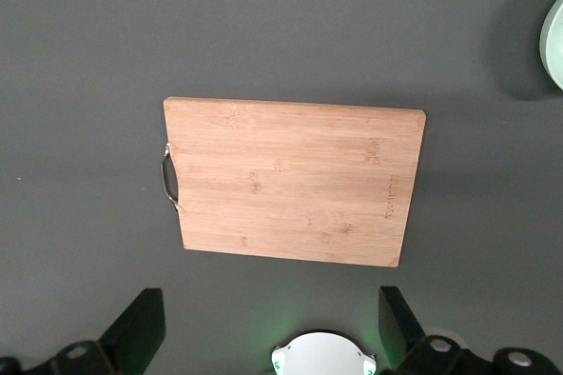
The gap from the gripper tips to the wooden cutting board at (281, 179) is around 34.3 cm.
